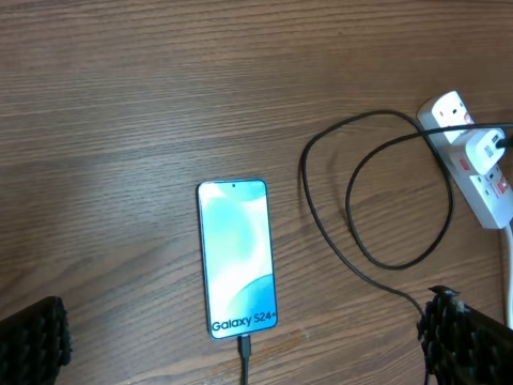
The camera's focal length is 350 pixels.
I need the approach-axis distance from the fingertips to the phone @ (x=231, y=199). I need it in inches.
approx. 9.8 in

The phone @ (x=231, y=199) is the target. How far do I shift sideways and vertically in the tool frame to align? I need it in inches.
0.2 in left; 3.6 in down

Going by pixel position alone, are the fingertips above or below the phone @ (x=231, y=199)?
below

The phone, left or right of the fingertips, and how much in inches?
0.2 in left

